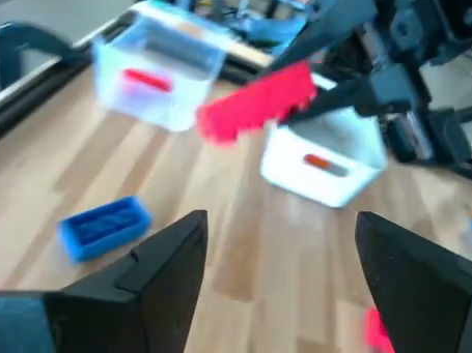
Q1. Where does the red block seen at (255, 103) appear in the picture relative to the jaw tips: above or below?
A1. above

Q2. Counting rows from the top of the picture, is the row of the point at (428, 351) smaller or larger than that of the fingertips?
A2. larger

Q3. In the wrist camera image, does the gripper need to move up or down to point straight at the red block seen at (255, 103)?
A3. up

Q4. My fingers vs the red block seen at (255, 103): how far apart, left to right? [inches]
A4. 0.5 left

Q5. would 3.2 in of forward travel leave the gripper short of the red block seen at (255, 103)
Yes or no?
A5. yes

